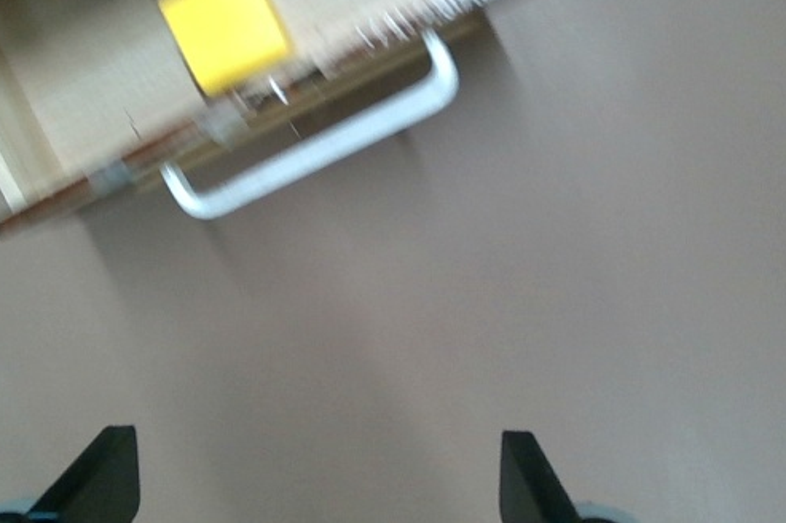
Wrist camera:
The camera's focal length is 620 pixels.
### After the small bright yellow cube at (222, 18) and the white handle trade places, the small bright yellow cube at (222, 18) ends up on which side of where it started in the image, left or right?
right

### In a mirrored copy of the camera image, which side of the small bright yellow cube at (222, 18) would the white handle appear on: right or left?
left

